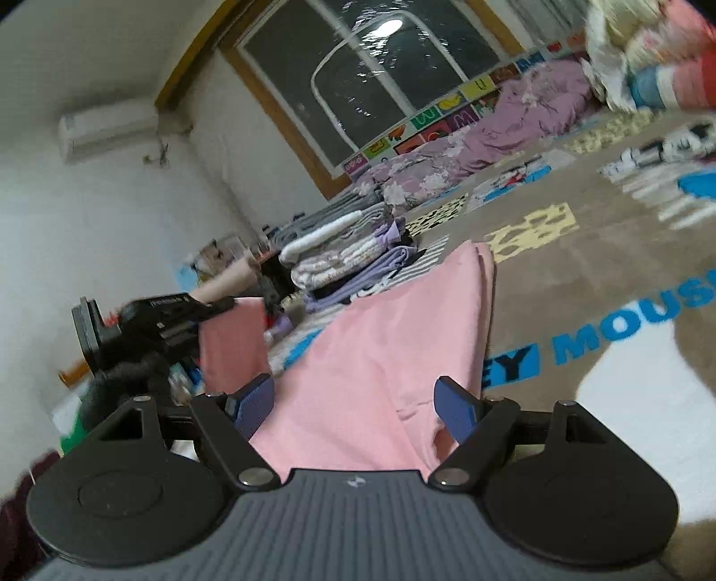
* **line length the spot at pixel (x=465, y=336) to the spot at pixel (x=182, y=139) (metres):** 2.9
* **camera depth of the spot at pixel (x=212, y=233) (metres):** 2.2
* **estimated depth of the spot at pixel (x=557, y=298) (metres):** 0.2
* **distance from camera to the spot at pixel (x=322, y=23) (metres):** 1.5
